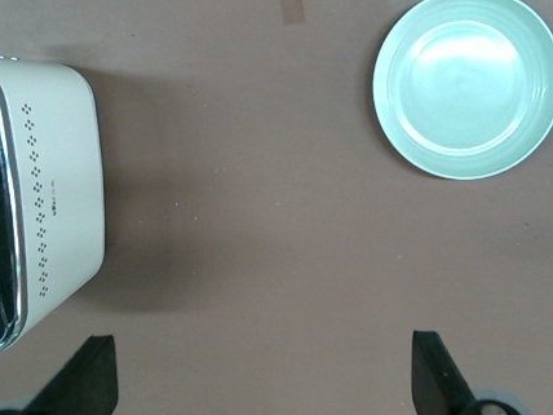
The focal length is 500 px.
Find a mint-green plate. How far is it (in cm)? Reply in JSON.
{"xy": [468, 84], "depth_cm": 53.7}
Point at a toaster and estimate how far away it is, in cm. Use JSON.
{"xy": [8, 117], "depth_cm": 38.8}
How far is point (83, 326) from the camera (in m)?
0.59
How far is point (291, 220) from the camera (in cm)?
56.7
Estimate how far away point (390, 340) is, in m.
0.58
